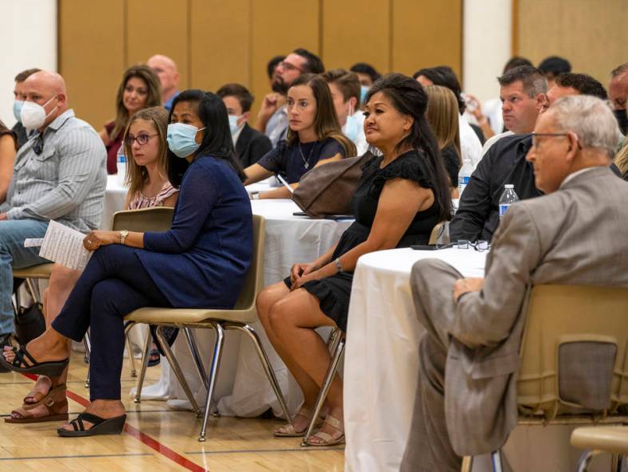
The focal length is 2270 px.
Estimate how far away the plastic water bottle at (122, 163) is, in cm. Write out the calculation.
Opposite edges: (123, 145), (123, 185)
Physical span ~ 21.7 cm
Span in the image = 185 - 145 = 40 px
Distance from the camera = focal length * physical span / span in the image = 2270 * 21.7 / 40 = 1231.5 cm
